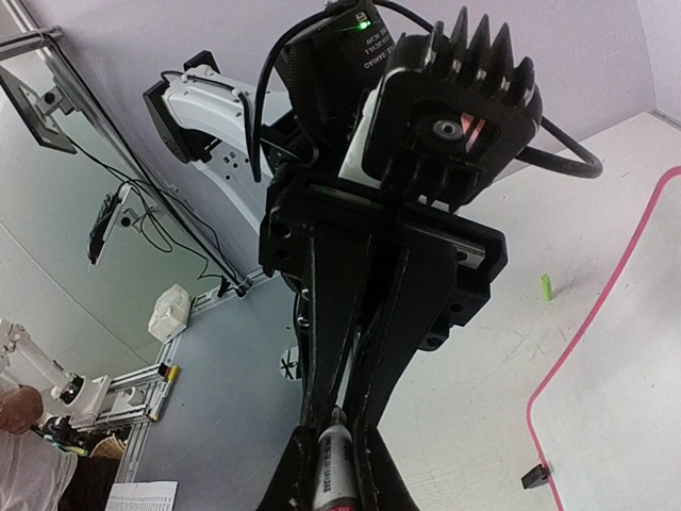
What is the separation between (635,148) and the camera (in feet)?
1.637

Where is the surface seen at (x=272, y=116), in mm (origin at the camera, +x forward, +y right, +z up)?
(275, -47, 112)

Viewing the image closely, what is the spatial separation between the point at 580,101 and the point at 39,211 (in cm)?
177.8

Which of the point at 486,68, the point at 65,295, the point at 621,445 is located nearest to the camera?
the point at 486,68

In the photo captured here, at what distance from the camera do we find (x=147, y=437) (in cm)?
66.2

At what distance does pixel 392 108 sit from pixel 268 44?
1.935ft

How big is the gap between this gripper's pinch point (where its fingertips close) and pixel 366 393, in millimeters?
21

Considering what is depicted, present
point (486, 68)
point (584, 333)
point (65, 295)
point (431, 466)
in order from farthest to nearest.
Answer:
1. point (65, 295)
2. point (431, 466)
3. point (584, 333)
4. point (486, 68)

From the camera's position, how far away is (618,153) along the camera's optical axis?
0.517 m

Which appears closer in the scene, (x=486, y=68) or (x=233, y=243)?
(x=486, y=68)

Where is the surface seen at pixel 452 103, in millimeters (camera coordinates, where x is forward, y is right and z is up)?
(70, 25, 32)

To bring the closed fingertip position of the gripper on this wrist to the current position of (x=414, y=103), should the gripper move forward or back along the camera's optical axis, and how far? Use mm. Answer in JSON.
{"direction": "back", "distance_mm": 20}

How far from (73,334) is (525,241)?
206.2 centimetres

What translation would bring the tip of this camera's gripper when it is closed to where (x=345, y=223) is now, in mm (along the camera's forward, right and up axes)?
(38, 2, 63)

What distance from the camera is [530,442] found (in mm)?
314

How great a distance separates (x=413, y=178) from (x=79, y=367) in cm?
241.9

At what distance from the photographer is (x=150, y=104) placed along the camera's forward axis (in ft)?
1.155

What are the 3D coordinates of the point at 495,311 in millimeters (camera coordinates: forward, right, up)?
(464, 223, -74)

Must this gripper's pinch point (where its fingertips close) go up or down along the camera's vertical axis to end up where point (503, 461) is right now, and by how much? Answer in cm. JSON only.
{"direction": "down", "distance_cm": 16.4}

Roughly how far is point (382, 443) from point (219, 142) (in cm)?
42.3

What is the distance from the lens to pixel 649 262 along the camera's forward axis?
183 mm

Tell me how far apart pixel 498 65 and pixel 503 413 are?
1.304 ft

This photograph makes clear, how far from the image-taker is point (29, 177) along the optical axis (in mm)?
1057

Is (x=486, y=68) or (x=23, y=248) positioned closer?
(x=486, y=68)

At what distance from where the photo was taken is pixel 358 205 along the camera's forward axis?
136 mm

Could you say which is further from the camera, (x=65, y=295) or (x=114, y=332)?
(x=114, y=332)

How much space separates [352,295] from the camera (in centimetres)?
11.9
